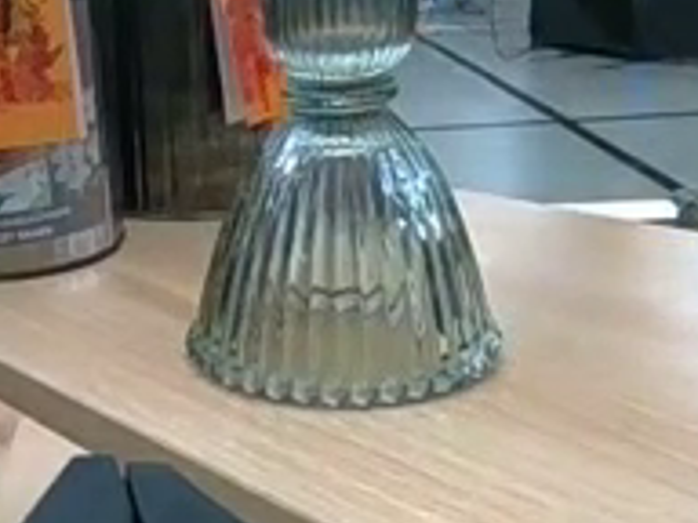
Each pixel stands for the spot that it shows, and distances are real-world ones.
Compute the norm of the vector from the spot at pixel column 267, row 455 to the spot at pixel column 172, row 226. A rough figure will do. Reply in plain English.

Roughly 167 mm.

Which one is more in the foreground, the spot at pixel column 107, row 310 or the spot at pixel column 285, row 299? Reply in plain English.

Going with the spot at pixel column 285, row 299.

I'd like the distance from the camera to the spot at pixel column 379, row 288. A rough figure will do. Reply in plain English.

It's about 256 mm away.

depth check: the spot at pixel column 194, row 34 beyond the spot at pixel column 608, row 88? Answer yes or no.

no

